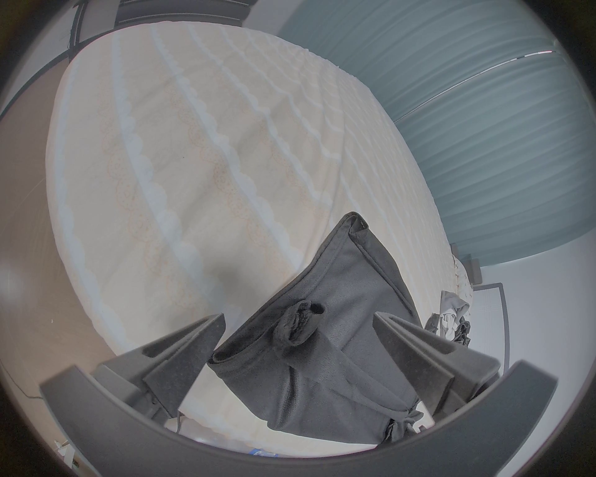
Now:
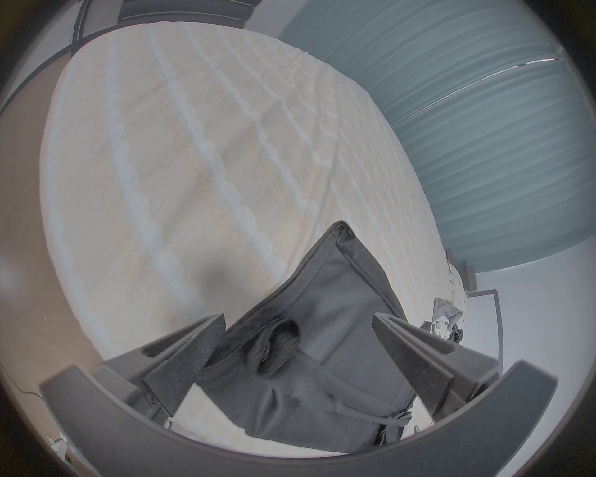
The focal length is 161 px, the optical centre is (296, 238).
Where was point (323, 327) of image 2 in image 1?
[340, 316]
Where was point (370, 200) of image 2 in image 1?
[377, 193]
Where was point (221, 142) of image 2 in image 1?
[235, 135]
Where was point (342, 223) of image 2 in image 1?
[353, 214]
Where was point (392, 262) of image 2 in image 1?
[401, 254]
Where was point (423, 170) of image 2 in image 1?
[426, 164]
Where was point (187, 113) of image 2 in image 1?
[200, 108]
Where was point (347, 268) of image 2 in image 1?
[360, 258]
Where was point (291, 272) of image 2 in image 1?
[308, 261]
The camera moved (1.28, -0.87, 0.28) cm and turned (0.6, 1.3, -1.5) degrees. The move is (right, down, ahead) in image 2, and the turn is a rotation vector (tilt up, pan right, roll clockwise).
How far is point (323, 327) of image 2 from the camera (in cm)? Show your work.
In image 1: (340, 316)
Lens distortion: too large to triangulate
Depth by eye ≈ 16.0 cm
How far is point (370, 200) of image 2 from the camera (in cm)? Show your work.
In image 1: (377, 193)
Lens distortion: too large to triangulate
Depth by eye ≈ 31.1 cm
